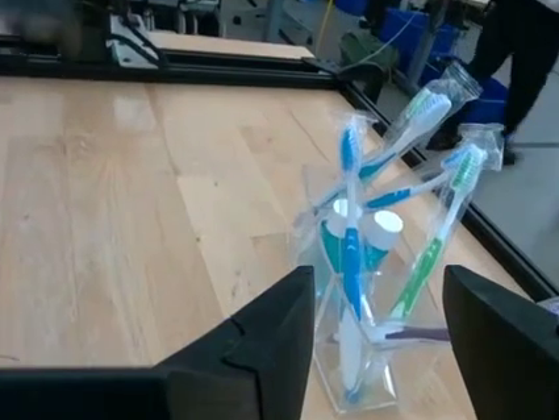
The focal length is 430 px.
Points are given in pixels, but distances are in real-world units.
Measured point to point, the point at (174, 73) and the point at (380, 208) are thirty-nine centimetres apart.
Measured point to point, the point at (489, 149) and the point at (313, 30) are three hundred thirty-eight centimetres apart.
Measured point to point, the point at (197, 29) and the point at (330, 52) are one hundred twenty-six centimetres apart.
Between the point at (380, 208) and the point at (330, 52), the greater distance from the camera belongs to the point at (330, 52).
